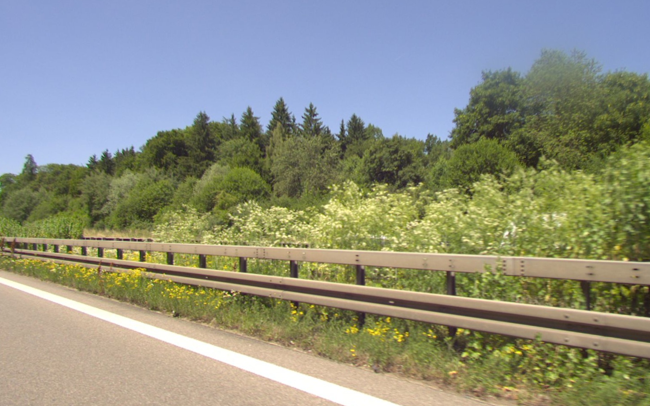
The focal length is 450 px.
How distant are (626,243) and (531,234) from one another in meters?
1.05

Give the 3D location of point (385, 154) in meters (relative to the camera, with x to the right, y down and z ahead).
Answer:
(7.24, -5.55, 53.06)

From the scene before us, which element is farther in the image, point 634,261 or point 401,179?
point 401,179

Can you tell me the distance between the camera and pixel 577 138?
37.5 metres

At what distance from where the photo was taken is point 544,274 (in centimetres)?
400

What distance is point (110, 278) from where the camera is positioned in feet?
35.2

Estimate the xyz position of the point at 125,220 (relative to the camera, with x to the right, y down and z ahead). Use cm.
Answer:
(-3445, 294, 7840)

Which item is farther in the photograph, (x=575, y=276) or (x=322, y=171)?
(x=322, y=171)

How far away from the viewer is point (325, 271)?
7996mm

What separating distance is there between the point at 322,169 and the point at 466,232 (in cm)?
5699

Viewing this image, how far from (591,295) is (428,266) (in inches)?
61.7

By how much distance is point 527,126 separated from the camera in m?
41.2

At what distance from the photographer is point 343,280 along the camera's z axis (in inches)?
320

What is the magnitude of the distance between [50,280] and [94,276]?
2.68 metres

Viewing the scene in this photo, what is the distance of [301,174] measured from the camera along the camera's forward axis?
64.2m

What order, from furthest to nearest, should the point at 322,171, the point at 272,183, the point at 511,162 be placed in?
the point at 272,183 > the point at 322,171 > the point at 511,162

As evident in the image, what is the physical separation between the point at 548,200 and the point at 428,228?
2.12 m

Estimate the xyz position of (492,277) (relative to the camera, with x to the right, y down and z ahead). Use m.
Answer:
(1.91, 0.82, 5.01)

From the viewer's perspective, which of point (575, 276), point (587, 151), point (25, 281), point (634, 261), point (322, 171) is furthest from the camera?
point (322, 171)

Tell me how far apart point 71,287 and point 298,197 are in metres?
50.3

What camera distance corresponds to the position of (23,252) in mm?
16258

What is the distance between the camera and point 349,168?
7108 cm

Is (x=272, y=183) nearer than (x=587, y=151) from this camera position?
No
